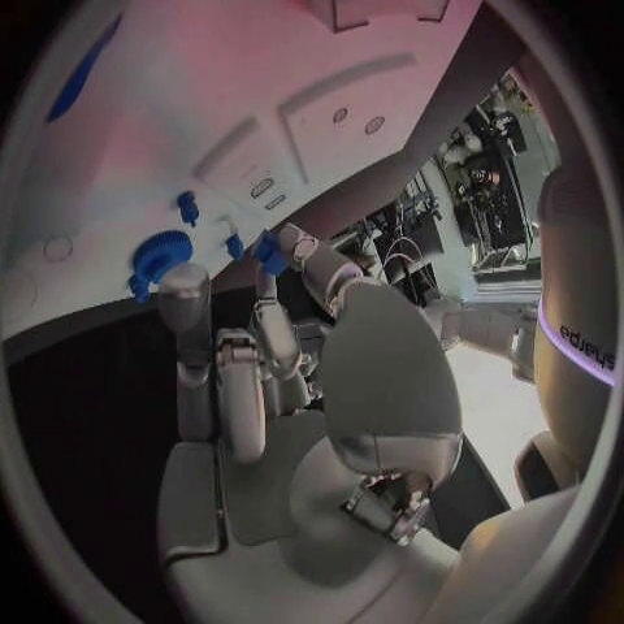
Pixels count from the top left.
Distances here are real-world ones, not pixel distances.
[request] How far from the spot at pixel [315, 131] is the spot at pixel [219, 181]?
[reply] about 8 centimeters
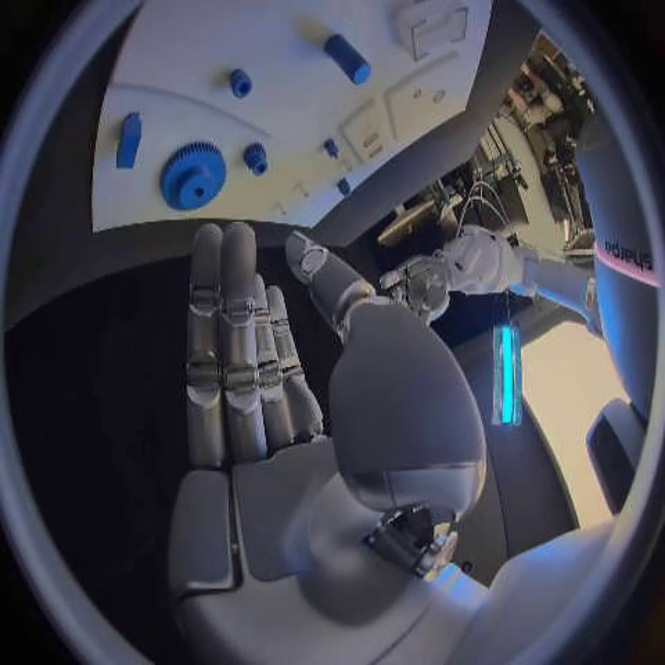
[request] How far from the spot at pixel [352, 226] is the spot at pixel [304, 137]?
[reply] about 42 centimeters
